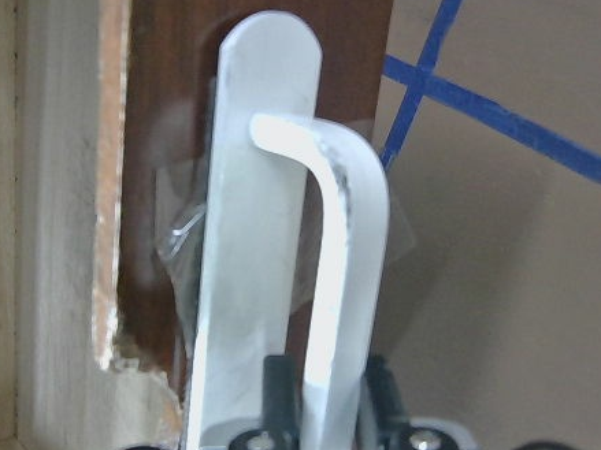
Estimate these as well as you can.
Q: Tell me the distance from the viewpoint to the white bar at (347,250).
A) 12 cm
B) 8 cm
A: A
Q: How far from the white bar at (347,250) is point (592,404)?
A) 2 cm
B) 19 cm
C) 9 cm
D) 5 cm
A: B
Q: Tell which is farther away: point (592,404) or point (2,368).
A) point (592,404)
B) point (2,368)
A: B
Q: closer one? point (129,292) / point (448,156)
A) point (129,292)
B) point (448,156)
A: A
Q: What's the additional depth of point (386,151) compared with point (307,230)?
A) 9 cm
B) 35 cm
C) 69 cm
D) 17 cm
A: D
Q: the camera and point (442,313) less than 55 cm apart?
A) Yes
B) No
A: A
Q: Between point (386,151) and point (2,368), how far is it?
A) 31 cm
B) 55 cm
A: A
